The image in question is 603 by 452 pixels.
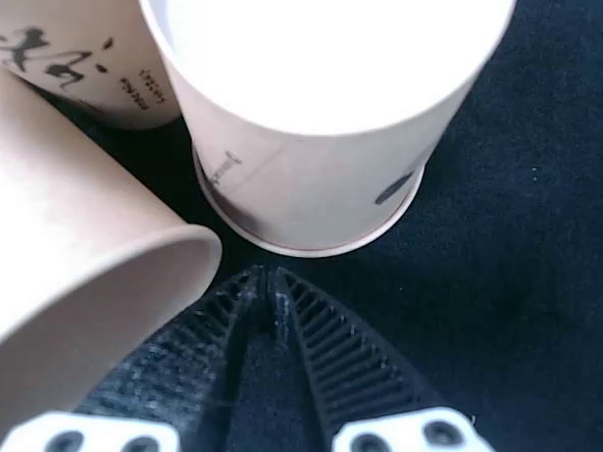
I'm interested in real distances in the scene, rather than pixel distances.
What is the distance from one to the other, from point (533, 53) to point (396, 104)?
12.1 cm

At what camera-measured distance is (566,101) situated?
159 mm

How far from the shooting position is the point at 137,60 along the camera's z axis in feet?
0.367

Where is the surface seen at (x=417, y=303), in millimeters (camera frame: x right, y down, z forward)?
(37, 25, 150)

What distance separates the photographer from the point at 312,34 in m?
0.070

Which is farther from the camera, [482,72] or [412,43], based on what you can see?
[482,72]

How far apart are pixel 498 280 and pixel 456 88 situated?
9.9 centimetres

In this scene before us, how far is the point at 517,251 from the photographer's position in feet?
0.501

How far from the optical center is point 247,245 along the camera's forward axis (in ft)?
0.499

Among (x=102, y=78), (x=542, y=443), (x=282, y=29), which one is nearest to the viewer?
(x=282, y=29)

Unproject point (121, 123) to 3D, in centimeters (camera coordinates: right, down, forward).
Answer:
(-5.8, -3.3, 14.8)

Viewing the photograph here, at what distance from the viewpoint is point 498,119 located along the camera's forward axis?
15.8cm

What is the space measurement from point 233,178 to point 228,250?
0.056m

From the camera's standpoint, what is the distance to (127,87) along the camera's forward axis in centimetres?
12.1

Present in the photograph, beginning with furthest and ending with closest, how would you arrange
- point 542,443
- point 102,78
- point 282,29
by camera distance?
1. point 542,443
2. point 102,78
3. point 282,29

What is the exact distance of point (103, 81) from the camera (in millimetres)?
114

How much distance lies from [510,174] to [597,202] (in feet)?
0.098

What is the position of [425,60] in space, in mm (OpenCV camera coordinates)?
(19, -25, 70)

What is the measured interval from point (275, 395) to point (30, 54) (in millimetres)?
112

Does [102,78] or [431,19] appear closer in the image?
[431,19]

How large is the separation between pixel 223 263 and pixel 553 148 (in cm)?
11.7

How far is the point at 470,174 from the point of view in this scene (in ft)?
0.510

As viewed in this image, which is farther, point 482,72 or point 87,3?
point 482,72
